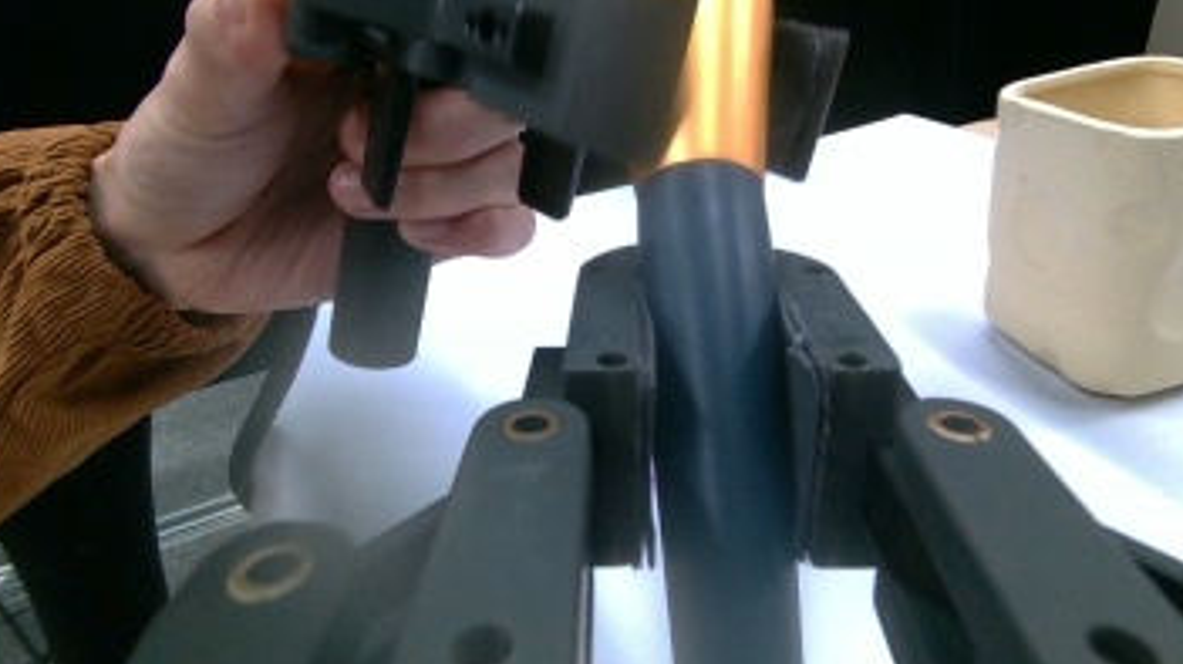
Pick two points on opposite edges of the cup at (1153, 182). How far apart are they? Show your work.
Physical size ≈ 13.6 cm
Opposite edges: (1118, 396), (1174, 60)
Size in pixels = √((1174 − 1118)² + (396 − 60)²) = 341 px
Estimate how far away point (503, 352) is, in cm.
37.4
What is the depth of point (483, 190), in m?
0.193
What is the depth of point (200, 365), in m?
0.232
